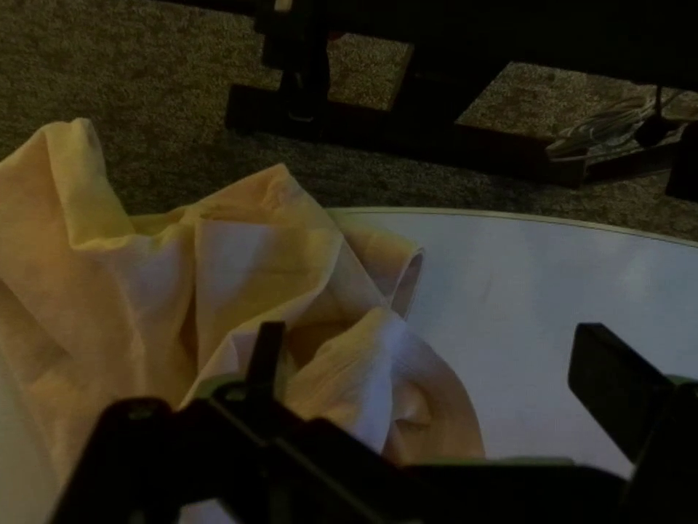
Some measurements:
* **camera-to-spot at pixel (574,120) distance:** 37.3 inches.
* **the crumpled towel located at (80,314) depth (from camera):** 9.3 inches.
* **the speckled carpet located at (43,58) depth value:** 38.6 inches.
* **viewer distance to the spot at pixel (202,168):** 38.6 inches.
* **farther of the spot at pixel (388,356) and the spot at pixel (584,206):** The spot at pixel (584,206).
